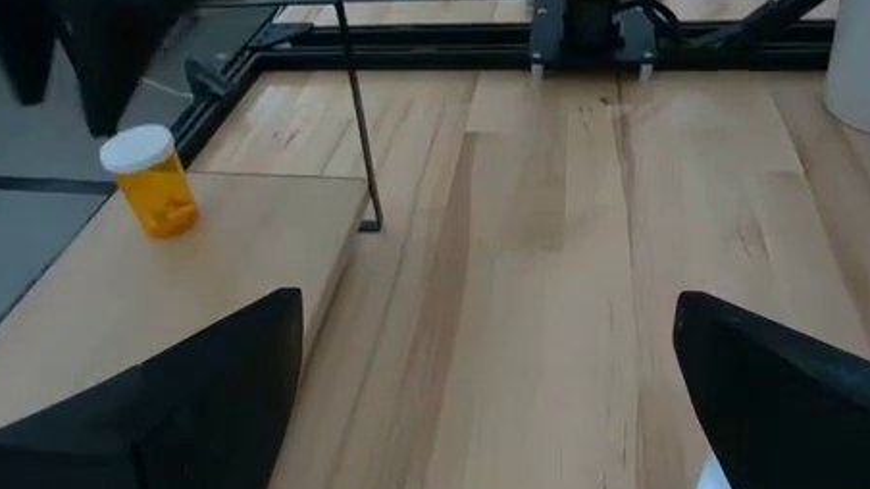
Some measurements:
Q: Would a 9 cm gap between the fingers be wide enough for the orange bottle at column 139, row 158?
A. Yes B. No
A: A
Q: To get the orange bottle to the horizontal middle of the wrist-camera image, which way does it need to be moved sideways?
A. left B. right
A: B
